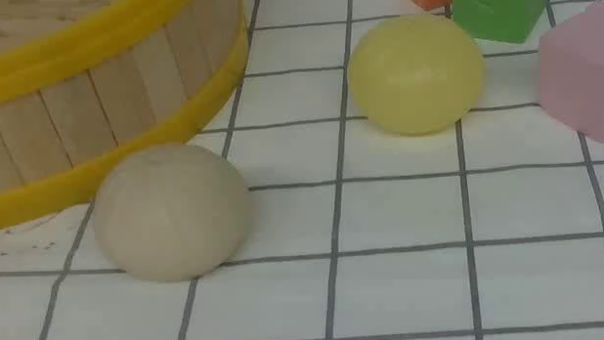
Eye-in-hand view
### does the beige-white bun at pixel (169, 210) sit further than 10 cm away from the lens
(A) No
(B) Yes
B

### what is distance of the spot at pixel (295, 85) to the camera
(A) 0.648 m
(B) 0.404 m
B

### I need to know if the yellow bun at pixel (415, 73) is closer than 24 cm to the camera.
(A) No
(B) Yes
A

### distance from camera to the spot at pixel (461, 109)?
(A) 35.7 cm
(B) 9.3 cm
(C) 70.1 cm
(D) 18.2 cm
A

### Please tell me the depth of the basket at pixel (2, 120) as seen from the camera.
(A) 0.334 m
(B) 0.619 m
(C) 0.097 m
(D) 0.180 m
A

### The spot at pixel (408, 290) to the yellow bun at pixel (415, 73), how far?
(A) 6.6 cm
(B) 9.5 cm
B

